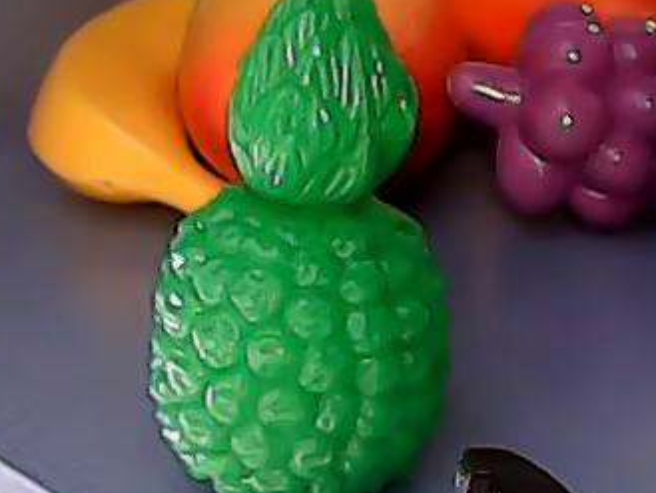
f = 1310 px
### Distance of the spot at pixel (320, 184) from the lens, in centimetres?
Approx. 16.7 centimetres

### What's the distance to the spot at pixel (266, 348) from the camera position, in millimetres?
Approx. 167 millimetres

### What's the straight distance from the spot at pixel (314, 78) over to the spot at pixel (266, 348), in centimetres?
Approx. 3.4 centimetres

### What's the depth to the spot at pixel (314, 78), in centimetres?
Approx. 16.3 centimetres

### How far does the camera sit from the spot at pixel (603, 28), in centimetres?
Approx. 26.2 centimetres

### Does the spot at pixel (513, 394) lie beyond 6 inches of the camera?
Yes

